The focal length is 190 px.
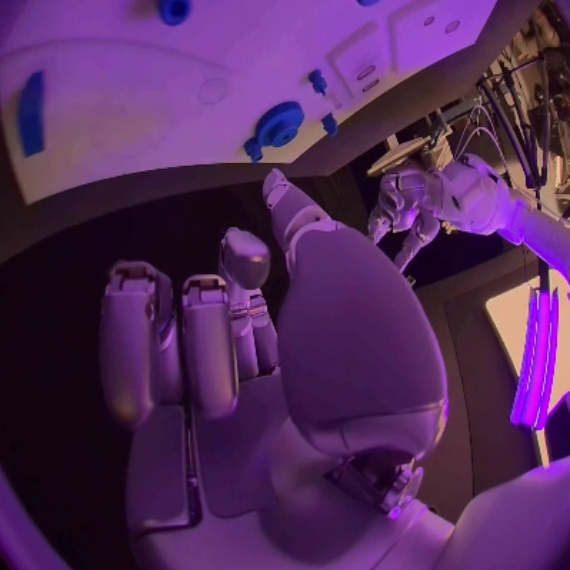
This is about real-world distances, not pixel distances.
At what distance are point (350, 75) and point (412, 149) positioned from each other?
152.4 cm

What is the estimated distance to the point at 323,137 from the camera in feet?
1.049

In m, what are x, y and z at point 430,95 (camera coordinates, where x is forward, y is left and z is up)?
(0.278, -0.342, 0.345)

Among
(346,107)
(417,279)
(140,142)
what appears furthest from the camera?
(417,279)

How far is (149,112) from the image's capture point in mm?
92

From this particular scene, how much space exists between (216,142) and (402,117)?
19.69 inches

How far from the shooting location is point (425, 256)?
8.074 feet

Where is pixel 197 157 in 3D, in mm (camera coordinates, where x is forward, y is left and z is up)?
(183, 99, 112)

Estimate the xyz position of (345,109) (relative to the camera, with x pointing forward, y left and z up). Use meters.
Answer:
(0.232, -0.091, 0.211)

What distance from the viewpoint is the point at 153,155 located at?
0.135 meters

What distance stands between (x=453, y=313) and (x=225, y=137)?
2687mm

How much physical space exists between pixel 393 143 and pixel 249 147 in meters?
1.611

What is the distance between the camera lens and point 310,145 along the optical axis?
0.317 meters

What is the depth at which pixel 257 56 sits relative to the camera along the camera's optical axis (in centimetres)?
9.7

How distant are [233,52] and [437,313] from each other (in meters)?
2.778

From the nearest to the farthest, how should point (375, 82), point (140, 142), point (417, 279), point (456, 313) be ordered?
point (140, 142), point (375, 82), point (456, 313), point (417, 279)

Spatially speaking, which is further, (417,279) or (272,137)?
(417,279)

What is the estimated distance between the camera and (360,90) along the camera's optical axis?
18.4cm

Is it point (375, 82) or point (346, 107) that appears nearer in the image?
point (375, 82)

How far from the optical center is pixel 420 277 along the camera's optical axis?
2573 mm

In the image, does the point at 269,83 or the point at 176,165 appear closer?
the point at 269,83

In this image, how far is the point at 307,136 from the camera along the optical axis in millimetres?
275

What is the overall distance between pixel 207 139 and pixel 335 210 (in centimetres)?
162.2
